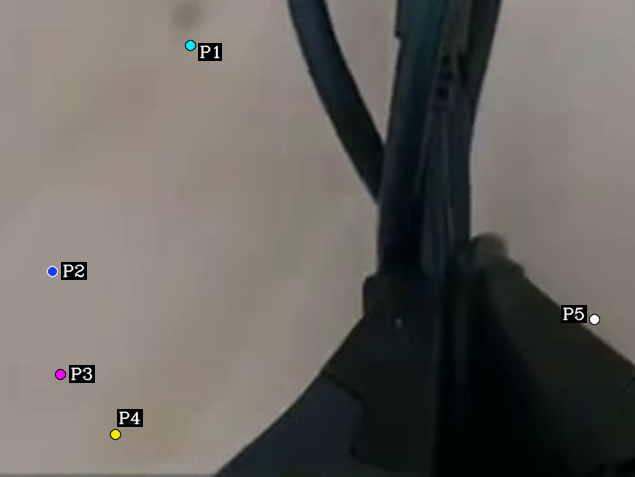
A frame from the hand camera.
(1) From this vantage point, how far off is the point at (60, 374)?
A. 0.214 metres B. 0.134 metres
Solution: B
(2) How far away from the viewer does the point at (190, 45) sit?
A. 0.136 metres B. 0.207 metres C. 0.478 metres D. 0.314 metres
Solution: A
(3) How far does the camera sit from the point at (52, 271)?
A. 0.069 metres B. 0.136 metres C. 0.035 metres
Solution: B
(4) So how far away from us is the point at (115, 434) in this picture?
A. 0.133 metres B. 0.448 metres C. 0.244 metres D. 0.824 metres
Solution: A
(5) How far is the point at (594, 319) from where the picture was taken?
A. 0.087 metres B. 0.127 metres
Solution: B
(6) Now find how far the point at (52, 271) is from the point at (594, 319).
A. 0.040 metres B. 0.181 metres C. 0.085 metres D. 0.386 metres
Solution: C
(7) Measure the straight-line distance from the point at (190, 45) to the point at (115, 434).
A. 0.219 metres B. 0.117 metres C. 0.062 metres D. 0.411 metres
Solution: C
